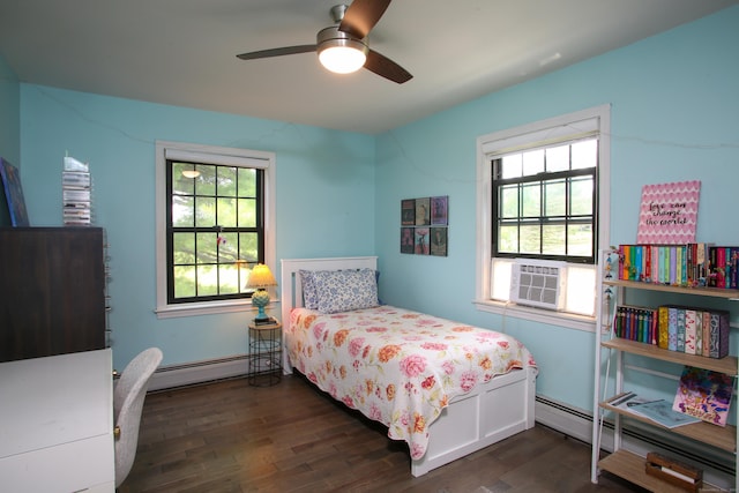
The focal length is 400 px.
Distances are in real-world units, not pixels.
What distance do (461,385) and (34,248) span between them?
8.33ft

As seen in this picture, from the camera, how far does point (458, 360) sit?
2.46 metres

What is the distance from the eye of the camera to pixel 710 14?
211cm

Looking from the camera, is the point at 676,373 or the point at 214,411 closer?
the point at 676,373

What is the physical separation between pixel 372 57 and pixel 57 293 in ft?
7.10

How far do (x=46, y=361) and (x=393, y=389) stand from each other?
5.90ft

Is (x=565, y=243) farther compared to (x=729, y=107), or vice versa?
(x=565, y=243)

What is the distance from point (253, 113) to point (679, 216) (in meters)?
3.45

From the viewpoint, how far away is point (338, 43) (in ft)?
6.29

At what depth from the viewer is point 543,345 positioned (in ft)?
9.66

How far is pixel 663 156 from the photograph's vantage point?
2.30m

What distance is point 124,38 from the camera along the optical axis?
7.78ft

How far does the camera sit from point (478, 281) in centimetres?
341

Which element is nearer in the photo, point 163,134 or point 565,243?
point 565,243

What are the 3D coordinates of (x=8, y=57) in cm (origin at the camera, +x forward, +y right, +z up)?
(261, -233, 122)

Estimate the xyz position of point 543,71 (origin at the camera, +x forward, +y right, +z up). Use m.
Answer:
(2.81, 1.21, 1.22)

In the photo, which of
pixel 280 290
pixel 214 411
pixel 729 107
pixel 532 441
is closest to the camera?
pixel 729 107

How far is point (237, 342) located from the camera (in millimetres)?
3957

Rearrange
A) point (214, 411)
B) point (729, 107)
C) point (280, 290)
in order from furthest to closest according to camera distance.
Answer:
point (280, 290)
point (214, 411)
point (729, 107)

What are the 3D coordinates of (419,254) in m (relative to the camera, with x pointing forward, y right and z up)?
(4.06, 0.50, -0.08)

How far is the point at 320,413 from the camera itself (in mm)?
3127

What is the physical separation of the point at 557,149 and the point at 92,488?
3.16m

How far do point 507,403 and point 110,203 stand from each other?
3482 millimetres
